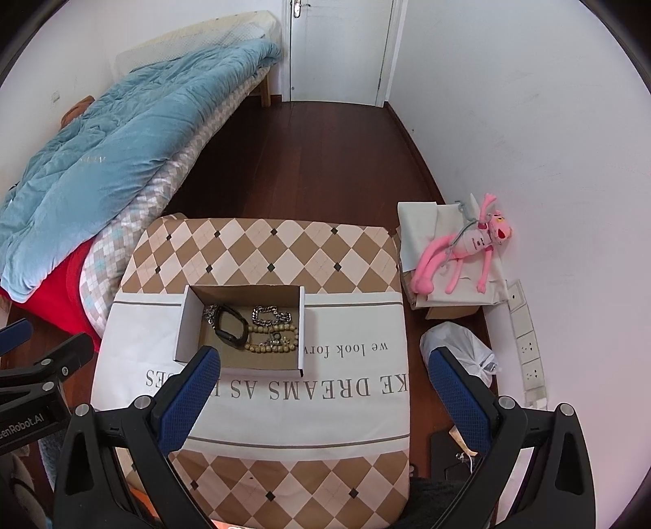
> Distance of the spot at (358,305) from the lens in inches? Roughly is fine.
17
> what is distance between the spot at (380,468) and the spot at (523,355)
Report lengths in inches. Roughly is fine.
24
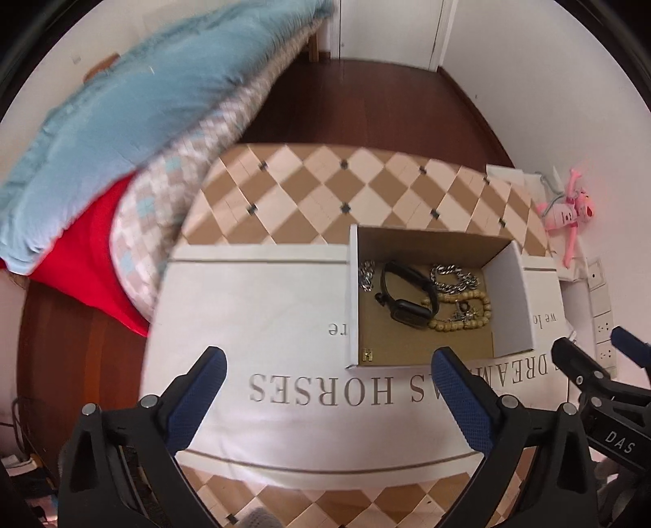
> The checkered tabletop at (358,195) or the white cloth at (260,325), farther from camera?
checkered tabletop
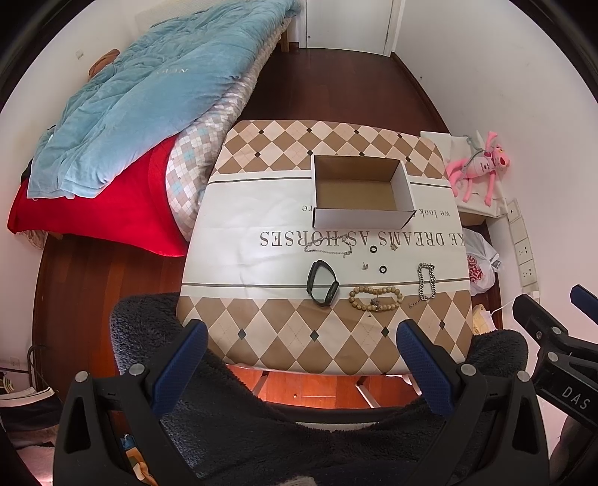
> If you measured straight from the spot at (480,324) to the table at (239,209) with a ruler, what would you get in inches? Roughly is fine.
37
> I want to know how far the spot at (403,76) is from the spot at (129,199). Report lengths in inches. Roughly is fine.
86
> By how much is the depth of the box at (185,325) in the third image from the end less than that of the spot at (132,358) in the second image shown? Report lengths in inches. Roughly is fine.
12
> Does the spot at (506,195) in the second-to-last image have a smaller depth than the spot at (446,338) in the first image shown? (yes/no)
yes
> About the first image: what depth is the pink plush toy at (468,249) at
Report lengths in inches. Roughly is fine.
29
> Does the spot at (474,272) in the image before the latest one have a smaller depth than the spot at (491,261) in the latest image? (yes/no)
yes
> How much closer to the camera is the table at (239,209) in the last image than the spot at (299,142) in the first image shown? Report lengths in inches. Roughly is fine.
40
